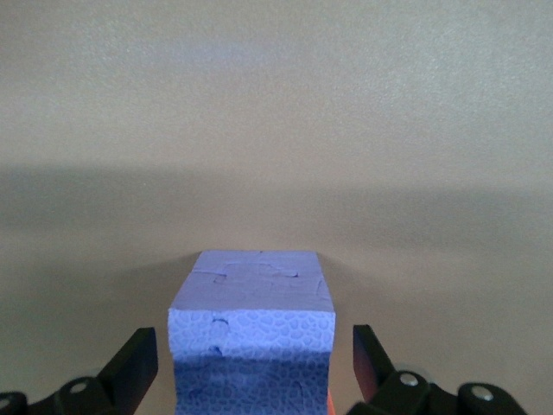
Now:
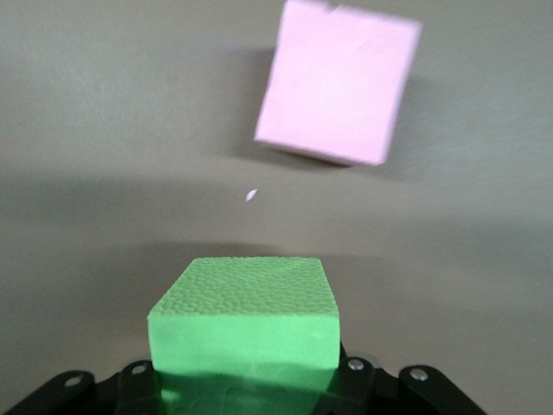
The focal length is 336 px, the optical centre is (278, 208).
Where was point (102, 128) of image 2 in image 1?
out of view
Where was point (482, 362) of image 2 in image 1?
out of view
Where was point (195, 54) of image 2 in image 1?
out of view
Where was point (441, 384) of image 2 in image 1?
on the gripper
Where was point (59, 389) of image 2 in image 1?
on the gripper
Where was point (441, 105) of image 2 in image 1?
out of view
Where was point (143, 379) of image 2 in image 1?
on the gripper
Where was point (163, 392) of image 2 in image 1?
on the gripper
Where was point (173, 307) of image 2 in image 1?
moved
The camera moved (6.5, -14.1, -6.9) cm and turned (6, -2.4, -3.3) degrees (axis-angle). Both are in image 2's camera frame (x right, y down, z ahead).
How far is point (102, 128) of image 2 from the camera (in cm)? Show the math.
Match in image 1: out of view, so can't triangulate
Depth by eye ≈ 21.3 cm
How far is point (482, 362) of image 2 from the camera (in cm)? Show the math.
Match in image 1: out of view, so can't triangulate
Depth by eye ≈ 22.5 cm
